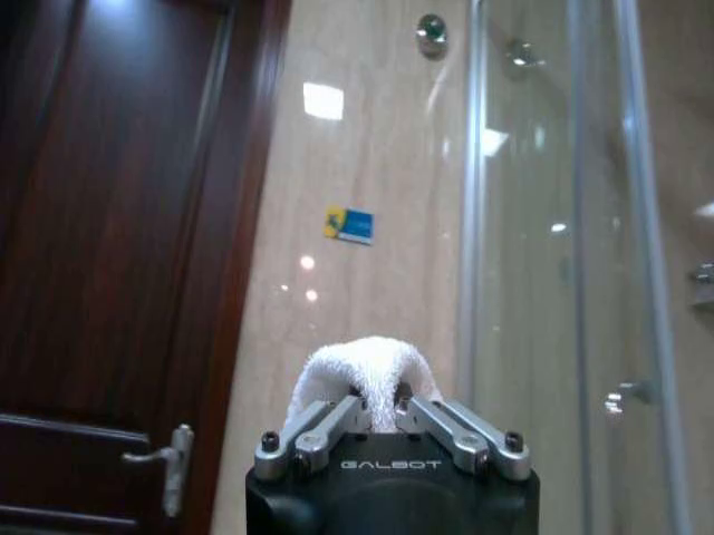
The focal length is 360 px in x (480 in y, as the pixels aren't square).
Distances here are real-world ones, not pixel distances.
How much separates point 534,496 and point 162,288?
3.201ft

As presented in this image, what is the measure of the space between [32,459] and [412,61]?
118.2 cm

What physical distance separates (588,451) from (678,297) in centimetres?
78.9

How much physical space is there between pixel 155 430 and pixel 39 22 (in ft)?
3.05

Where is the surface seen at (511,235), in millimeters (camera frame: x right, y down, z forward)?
(357, -62, 861)

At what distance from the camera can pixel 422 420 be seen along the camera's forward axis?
152mm

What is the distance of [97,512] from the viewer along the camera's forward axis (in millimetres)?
792

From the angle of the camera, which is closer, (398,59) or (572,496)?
(572,496)

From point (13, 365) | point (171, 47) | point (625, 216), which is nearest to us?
point (625, 216)

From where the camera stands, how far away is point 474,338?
845mm

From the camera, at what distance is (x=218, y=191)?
978 mm

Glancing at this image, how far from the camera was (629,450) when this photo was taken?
41.4cm

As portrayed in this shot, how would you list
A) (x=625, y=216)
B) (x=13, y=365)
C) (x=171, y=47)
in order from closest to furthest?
(x=625, y=216)
(x=13, y=365)
(x=171, y=47)

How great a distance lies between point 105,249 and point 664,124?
1.63 meters

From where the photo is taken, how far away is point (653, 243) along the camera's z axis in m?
0.45

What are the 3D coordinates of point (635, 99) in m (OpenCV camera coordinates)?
(0.377, -0.176, 0.496)

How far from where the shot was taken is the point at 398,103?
99.0 cm

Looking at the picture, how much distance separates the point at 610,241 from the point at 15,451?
1.20 metres

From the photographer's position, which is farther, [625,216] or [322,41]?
[322,41]

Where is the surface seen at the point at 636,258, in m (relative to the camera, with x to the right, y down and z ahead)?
(0.353, -0.012, 0.462)

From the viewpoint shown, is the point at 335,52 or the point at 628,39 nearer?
the point at 628,39

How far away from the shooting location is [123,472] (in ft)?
2.67

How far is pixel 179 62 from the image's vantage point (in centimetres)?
104.4
